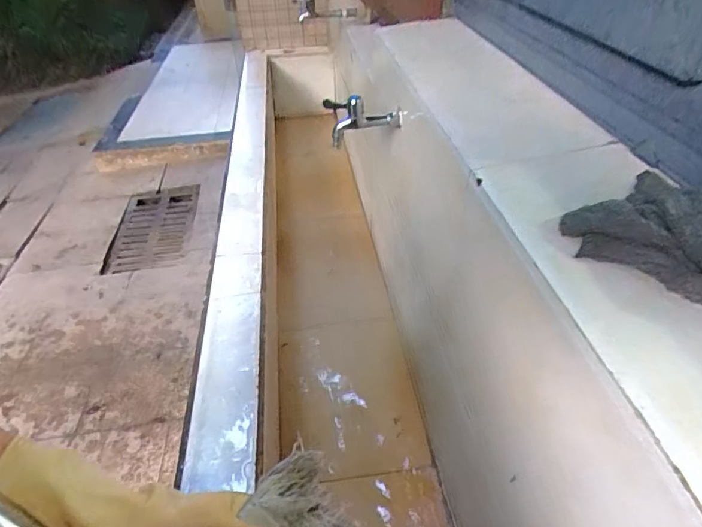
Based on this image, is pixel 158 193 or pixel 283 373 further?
pixel 158 193

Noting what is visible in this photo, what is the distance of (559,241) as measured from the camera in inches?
15.49

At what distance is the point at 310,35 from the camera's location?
1.850m

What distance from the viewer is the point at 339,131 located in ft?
2.658

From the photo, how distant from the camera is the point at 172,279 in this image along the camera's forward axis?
6.347ft

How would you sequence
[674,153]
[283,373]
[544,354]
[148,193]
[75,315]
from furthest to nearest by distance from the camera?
[148,193]
[75,315]
[283,373]
[674,153]
[544,354]

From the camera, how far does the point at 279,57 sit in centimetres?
196.6

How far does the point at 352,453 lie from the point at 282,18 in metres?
1.624

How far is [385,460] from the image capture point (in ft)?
2.740

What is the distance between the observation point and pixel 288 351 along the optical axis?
1020 millimetres

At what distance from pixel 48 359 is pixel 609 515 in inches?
76.64

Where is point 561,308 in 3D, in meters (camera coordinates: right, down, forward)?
(0.166, 0.036, 0.358)

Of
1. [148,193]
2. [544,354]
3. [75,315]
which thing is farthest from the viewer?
[148,193]

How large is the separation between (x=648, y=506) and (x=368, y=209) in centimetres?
116.7

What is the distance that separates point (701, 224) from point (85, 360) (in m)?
1.908

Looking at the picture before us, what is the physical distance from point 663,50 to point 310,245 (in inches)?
43.44

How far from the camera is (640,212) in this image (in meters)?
0.354

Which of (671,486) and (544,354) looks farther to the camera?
(544,354)

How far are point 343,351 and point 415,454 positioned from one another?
277mm

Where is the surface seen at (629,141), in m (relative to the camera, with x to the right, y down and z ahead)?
(0.306, -0.134, 0.498)

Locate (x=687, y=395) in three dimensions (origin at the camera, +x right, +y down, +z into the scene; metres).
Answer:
(0.207, 0.081, 0.279)

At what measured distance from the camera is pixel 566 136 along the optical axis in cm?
53.6
